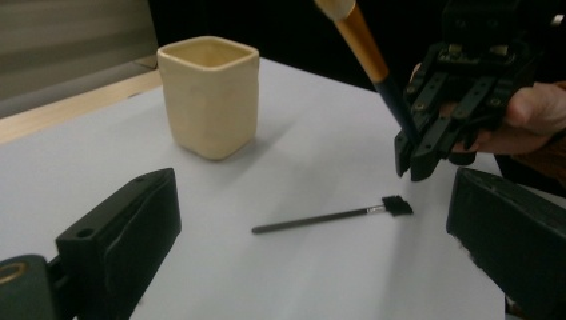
Q: How long is the cup at column 219, row 110 (centimetres)? Tell me briefly.
A: Somewhere around 13.8 centimetres.
Q: Let's figure out how wide the cup at column 219, row 110 is. (in centimetres) Tell me briefly.
A: roughly 9.8 centimetres
Q: So how far away from us is the cup at column 219, row 110 in this picture (centimetres)? Answer in a sentence.
A: It's about 28.4 centimetres away.
